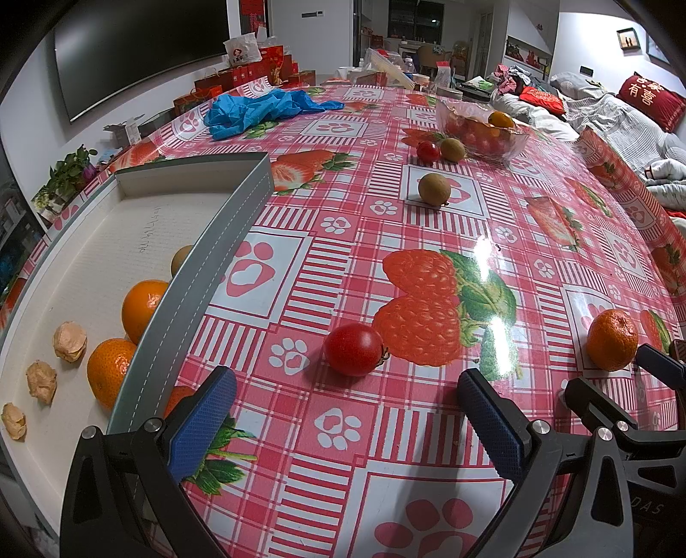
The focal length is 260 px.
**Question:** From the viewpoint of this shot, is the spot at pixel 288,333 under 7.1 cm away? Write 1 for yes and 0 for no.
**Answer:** 0

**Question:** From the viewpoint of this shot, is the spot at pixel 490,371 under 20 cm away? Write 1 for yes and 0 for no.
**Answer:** 1

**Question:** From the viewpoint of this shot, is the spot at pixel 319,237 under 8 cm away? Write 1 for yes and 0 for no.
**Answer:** 0

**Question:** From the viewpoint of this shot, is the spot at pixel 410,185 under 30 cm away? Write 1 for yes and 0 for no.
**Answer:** 1

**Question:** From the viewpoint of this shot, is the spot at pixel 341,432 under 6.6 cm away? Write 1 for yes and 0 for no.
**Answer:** 0

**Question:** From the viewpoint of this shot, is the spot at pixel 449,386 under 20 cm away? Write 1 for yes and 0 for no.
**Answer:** 1

